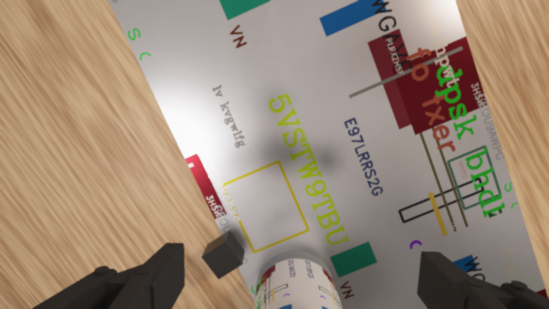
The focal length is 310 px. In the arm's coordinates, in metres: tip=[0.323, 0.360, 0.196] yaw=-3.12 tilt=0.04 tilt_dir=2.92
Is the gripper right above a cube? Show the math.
Cube: pixel (223, 255)
Going straight down, the gripper lands at: (287, 192)
Gap right in the image ≈ -0.051 m
Gap up in the image ≈ -0.047 m
Image right, in the arm's axes = (cos(yaw), sin(yaw)) = (cos(-3.12), sin(-3.12)) = (-1.000, -0.022)
Image up, in the arm's axes = (-sin(yaw), cos(yaw)) = (0.022, -1.000)
Move = gap right × image right + gap up × image up = -0.051 × (-1.000, -0.022) + (-0.047) × (0.022, -1.000) = (0.050, 0.048) m
Goal = tip + move = (0.323, 0.360) + (0.050, 0.048) = (0.373, 0.408) m
Length of the move = √(0.050² + 0.048²) = 0.069 m
Lined up (within 0.02 m)? 0.069 ≥ 0.02, so no
